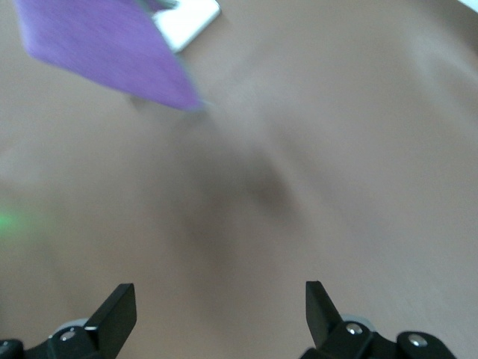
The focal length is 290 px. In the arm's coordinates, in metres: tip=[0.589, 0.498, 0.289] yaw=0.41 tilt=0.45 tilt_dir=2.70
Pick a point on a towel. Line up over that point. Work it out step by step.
Towel: pixel (108, 41)
Where the gripper would land: (292, 259)
Offset right in the picture ≈ -0.093 m
Offset up in the picture ≈ 0.179 m
Picture right, in the arm's axes = (cos(yaw), sin(yaw)) = (cos(0.41), sin(0.41)) = (0.917, 0.399)
Picture up, in the arm's axes = (-sin(yaw), cos(yaw)) = (-0.399, 0.917)
Move = offset right · picture right + offset up · picture up = -0.093 · (0.917, 0.399) + 0.179 · (-0.399, 0.917) = (-0.157, 0.127) m
Goal = tip + move = (0.589, 0.498) + (-0.157, 0.127) = (0.432, 0.625) m
Length of the move = √((-0.157)² + 0.127²) = 0.202 m
Lined up before the move (within 0.02 m)? 0.202 ≥ 0.02, so no
